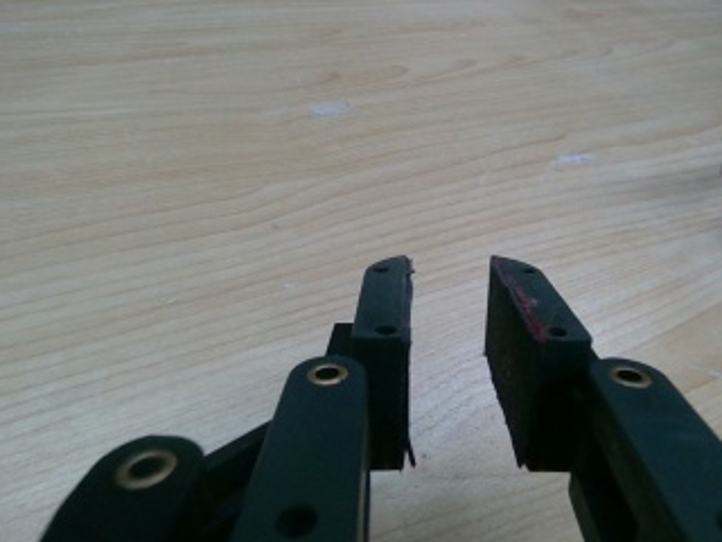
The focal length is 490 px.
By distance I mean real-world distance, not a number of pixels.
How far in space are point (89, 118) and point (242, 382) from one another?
0.541 feet

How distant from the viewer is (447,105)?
265mm

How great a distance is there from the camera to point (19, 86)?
0.251 m

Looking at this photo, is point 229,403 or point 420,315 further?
point 420,315

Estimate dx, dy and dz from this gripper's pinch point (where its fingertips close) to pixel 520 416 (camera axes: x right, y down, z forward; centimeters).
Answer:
(0.8, 1.7, -3.1)

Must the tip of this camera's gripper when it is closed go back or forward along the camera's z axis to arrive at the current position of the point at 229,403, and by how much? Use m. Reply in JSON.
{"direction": "forward", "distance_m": 0.025}

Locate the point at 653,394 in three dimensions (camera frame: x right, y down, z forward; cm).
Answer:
(4.0, 1.7, 6.3)

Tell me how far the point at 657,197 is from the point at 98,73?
0.286 m

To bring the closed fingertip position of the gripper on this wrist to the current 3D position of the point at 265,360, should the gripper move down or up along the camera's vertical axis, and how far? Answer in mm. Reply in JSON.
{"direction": "down", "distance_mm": 19}

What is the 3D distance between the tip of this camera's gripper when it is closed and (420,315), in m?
0.049

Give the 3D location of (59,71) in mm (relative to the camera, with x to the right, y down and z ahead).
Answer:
(-154, -103, 265)

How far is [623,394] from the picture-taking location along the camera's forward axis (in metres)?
0.064

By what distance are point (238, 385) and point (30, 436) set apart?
0.051 metres

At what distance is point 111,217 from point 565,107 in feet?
0.777

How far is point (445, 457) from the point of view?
0.128m

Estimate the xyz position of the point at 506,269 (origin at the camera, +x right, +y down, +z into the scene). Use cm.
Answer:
(2.9, 0.0, 9.5)

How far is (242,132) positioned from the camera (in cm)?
23.4

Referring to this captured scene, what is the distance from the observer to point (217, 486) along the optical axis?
0.065m

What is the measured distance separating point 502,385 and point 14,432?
0.400 ft

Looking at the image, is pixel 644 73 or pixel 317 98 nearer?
pixel 317 98

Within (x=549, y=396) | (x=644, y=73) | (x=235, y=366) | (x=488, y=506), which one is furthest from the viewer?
(x=644, y=73)

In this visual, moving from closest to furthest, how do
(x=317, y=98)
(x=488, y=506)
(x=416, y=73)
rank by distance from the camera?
1. (x=488, y=506)
2. (x=317, y=98)
3. (x=416, y=73)

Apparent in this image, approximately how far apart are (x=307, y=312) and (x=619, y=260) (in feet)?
0.398

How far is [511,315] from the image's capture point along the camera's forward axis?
8.6 centimetres

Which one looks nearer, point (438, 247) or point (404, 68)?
point (438, 247)

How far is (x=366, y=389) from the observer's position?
70mm

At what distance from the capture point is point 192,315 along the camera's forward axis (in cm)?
15.8
